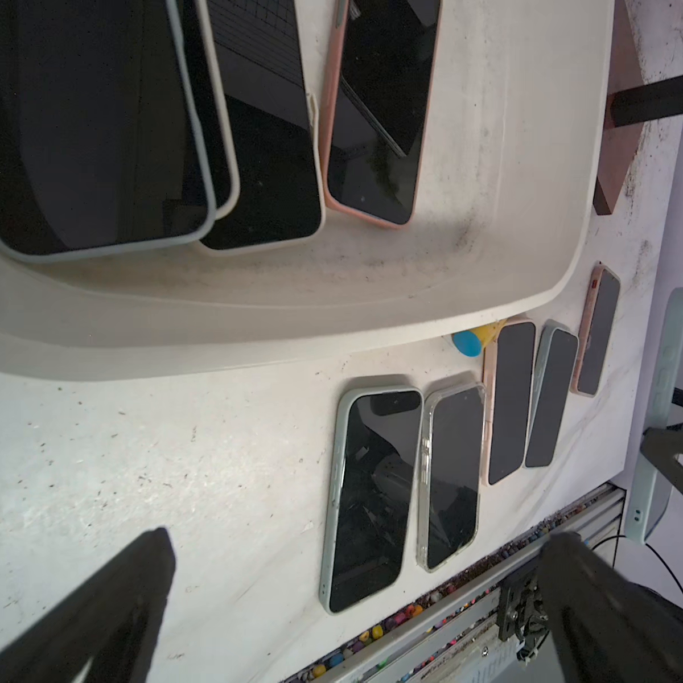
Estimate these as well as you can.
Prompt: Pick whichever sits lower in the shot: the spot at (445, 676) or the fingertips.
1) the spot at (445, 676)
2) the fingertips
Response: 1) the spot at (445, 676)

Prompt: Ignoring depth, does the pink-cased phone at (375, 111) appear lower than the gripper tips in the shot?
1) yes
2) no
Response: 2) no

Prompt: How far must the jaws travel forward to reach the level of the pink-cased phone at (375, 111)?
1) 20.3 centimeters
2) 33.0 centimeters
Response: 1) 20.3 centimeters

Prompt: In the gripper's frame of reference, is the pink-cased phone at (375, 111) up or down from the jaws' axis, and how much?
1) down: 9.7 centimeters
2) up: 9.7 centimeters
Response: 2) up: 9.7 centimeters

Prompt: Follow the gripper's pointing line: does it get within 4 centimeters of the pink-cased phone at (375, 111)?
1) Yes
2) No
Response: 2) No

